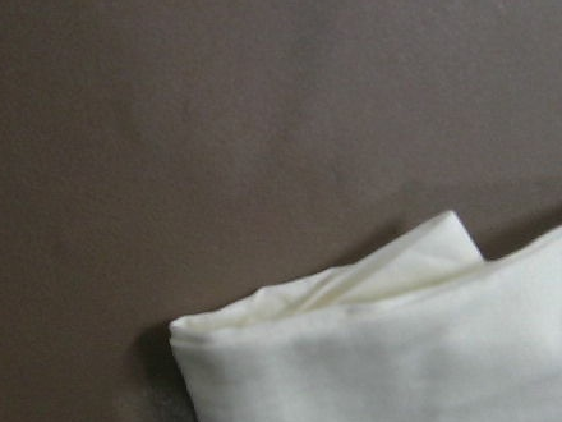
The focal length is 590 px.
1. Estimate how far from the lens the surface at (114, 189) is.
0.127 m or so.
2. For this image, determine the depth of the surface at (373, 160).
The depth is 0.147 m.
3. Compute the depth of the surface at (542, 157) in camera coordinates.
Roughly 0.163 m from the viewpoint.
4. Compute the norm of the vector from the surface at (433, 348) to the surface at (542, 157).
Around 0.063 m, point to point.
